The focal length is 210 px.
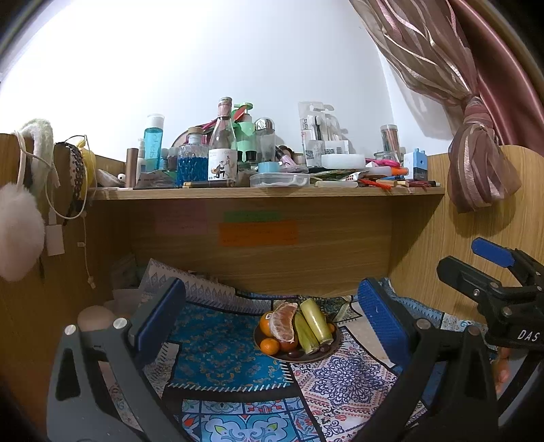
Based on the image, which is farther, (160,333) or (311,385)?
(311,385)

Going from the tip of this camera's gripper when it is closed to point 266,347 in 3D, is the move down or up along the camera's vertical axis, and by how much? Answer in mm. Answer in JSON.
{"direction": "down", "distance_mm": 210}

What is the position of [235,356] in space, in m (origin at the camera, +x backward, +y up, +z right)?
(-0.366, -0.287, -0.077)

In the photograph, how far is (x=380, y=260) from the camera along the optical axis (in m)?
0.603

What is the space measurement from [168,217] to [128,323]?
492mm

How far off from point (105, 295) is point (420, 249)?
0.785 meters

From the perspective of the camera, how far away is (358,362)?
32.2cm

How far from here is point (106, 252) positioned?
35.8 centimetres

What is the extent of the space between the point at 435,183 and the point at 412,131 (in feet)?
0.792

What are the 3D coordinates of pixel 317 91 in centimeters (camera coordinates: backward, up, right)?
(-52.9, 38.3, 13.7)

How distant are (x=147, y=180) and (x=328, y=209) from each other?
0.447 meters

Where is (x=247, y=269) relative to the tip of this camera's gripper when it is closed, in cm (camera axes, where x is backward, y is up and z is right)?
(-41.9, -9.8, -6.5)

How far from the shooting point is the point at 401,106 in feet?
1.704

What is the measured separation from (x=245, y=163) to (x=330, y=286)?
17.00 inches

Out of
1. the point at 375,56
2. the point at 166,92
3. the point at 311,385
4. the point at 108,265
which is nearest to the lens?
the point at 311,385

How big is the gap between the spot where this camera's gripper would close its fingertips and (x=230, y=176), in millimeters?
243

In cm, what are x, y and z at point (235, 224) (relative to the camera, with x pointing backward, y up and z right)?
(-53.1, -1.2, -9.2)

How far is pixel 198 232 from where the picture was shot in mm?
519

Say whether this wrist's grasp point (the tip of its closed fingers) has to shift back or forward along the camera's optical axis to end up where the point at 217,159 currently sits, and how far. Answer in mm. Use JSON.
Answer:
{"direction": "forward", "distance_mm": 198}

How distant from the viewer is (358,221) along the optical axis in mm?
576

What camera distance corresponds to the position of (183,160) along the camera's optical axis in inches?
13.05

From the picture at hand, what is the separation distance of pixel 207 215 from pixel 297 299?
342 mm

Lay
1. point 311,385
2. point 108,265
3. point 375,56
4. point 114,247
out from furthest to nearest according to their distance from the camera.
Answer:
point 375,56 → point 114,247 → point 108,265 → point 311,385

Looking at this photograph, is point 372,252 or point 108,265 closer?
point 108,265

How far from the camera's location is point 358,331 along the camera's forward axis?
431 mm

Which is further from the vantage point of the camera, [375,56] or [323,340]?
[375,56]

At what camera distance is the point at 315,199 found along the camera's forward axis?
55.1 cm
